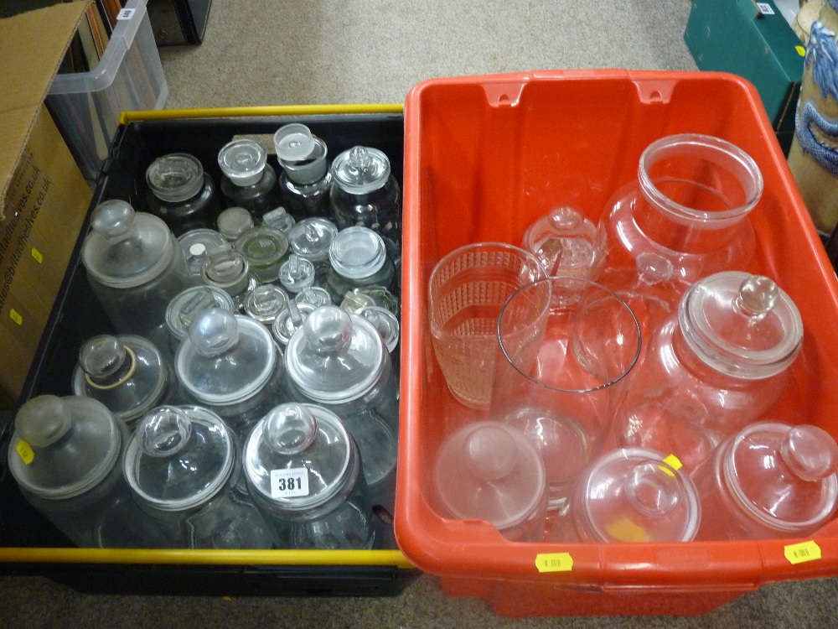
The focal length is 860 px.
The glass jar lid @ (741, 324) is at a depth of 78.0 centimetres.
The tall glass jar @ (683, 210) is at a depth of 84.2 centimetres.
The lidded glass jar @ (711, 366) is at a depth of 79.2 centimetres.
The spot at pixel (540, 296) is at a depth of 86.8 centimetres.
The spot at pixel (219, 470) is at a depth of 76.7 centimetres.
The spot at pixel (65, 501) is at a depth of 77.4 centimetres.
